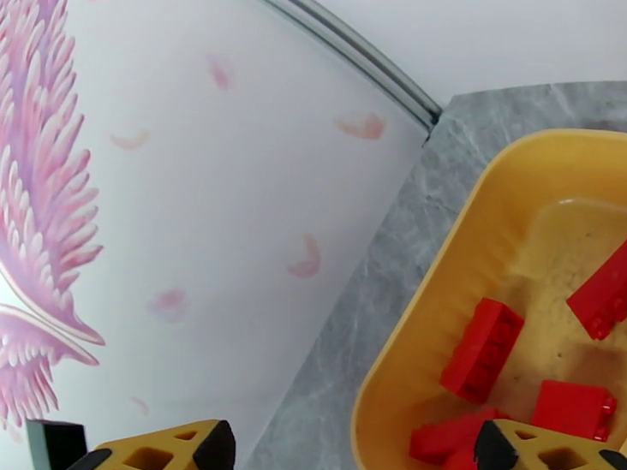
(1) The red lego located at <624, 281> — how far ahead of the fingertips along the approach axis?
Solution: Approx. 6.9 cm
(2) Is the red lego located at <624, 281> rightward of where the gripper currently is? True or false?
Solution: True
